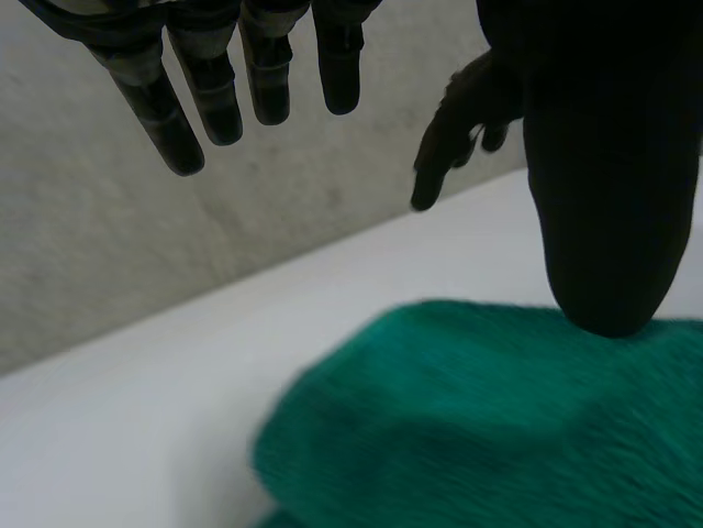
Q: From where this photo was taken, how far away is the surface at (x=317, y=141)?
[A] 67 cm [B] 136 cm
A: [A]
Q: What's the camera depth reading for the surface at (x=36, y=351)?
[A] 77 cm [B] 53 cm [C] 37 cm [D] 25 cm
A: [B]
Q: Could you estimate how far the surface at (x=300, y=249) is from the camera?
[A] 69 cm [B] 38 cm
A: [A]
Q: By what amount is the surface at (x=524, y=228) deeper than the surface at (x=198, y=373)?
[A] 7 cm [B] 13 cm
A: [B]
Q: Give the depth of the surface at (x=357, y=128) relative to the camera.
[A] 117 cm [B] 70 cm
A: [B]
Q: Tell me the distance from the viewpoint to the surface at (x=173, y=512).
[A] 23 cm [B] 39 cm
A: [A]
